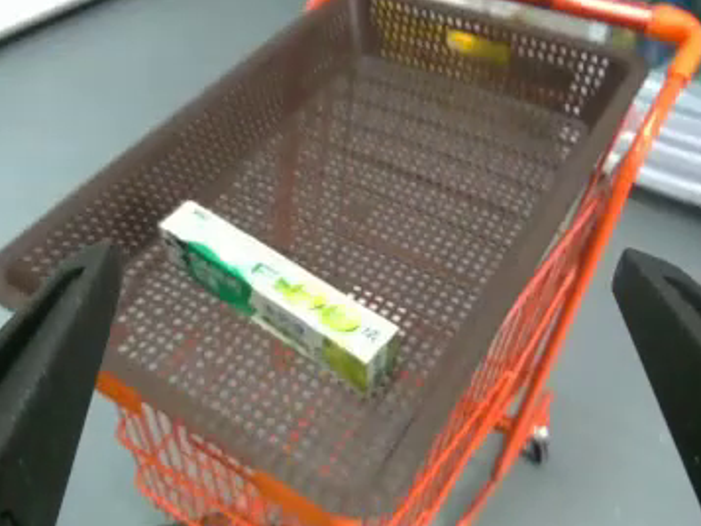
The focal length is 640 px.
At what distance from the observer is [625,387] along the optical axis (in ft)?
4.80

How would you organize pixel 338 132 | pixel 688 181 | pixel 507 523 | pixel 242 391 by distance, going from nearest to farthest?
pixel 242 391, pixel 338 132, pixel 507 523, pixel 688 181

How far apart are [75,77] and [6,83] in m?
0.26

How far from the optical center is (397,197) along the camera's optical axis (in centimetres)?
61.4

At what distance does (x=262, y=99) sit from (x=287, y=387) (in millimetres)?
337

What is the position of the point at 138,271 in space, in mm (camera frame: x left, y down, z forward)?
(189, 8, 565)

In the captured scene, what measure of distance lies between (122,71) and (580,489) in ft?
7.22

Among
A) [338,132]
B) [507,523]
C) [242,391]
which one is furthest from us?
[507,523]

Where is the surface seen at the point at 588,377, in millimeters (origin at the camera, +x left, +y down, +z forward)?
(-542, 263, 1475)

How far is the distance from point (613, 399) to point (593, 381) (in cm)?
5.6

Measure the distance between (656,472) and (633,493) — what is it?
0.08m

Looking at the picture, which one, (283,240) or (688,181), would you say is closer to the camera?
(283,240)

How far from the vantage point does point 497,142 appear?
2.172 ft

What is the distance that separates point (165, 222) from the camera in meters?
0.54

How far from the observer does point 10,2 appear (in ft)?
9.20

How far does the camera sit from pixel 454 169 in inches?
25.03

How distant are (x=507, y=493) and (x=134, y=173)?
1.04 metres

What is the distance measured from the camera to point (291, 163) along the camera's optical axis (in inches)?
26.03

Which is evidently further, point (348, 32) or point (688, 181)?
point (688, 181)

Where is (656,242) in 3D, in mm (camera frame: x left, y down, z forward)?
(-821, -54, 1750)

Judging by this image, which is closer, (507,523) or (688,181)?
(507,523)

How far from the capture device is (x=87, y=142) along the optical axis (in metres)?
2.25

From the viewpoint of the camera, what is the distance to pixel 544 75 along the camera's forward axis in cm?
69.3
